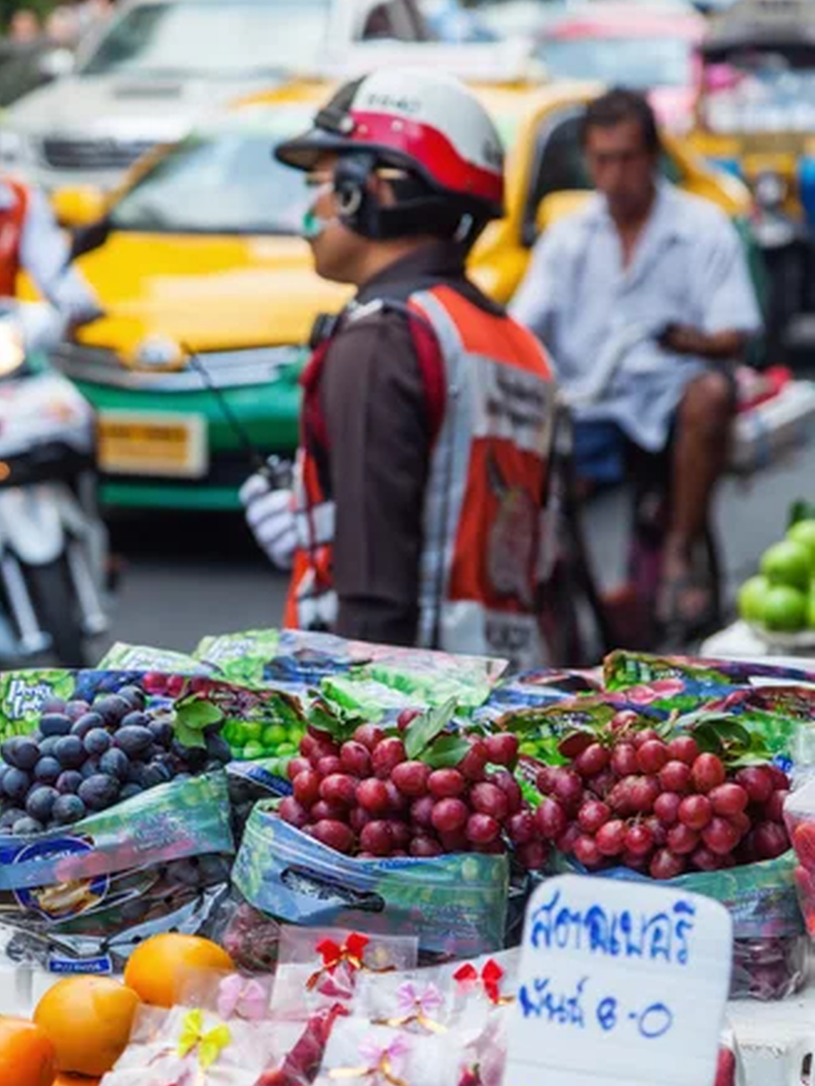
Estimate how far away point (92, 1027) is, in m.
2.859
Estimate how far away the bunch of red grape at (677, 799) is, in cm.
314.5
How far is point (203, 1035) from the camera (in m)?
2.496
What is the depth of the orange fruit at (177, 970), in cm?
299.4
